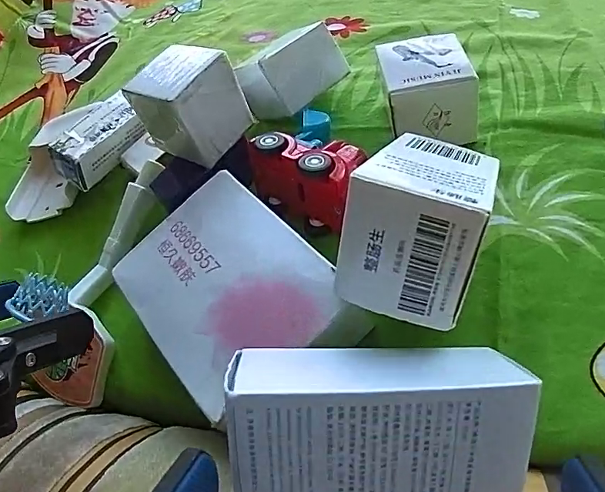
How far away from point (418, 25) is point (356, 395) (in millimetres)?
263

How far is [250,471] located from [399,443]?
0.039 metres

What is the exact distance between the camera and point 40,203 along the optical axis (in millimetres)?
285

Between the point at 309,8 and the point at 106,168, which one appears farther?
the point at 309,8

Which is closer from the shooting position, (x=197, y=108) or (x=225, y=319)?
(x=225, y=319)

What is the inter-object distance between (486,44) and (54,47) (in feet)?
1.269

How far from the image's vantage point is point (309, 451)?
110mm

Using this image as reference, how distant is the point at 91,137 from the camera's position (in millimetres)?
247

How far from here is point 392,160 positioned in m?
0.146

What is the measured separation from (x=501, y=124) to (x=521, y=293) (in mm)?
96

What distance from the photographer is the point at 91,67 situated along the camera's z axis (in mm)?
388

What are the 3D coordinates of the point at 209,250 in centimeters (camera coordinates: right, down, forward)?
(-3.5, 0.1, 17.9)

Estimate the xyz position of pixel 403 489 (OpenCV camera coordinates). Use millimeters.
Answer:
(25, 63, 110)

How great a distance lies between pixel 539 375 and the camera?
0.502 feet

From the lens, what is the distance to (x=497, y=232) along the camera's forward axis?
0.621 feet

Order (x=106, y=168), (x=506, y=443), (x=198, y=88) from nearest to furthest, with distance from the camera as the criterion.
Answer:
(x=506, y=443) → (x=198, y=88) → (x=106, y=168)

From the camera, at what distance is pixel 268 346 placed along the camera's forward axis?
0.499ft

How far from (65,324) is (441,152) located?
15.9cm

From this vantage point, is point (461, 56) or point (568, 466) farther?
point (461, 56)

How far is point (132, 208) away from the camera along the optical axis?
0.231 meters

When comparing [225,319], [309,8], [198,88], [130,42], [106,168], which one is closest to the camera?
[225,319]

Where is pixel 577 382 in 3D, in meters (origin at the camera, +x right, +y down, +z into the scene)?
(0.100, 0.048, 0.147)

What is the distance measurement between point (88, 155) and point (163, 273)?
0.109 m
